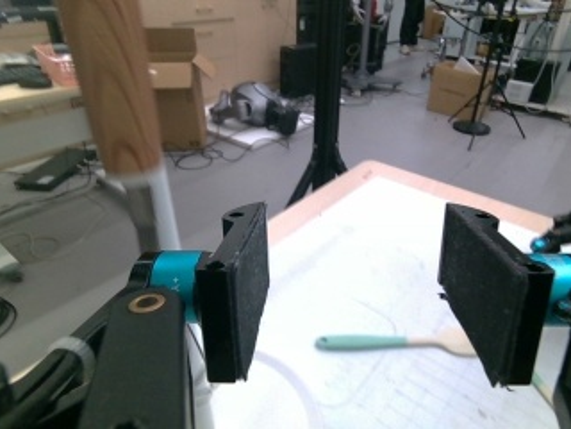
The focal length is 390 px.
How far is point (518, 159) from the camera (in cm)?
242.9
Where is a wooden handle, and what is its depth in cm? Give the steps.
Position in the image: (104, 27)
Edges: (82, 91), (148, 74)
Span in pixels = √((148 − 82)² + (91 − 74)²) = 68 px
Actual span ≈ 2.9 cm
Distance = focal length × actual span / span in pixels = 390 × 2.9 / 68 = 16.6 cm
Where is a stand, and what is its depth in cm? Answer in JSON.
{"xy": [327, 165], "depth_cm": 164.7}
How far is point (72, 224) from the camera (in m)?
1.690
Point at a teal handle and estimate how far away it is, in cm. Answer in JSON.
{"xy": [339, 344], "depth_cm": 43.4}
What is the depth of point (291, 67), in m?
3.172
